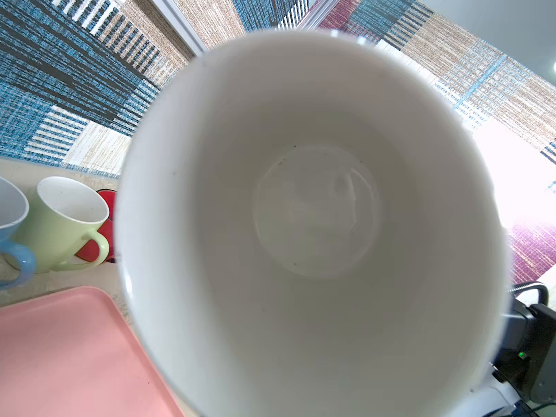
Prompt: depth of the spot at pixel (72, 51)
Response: The depth is 38.6 cm.

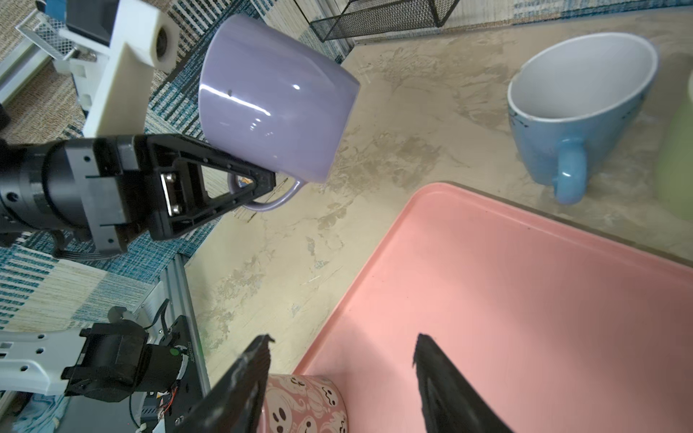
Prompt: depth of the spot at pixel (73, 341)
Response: The depth is 31.9 cm.

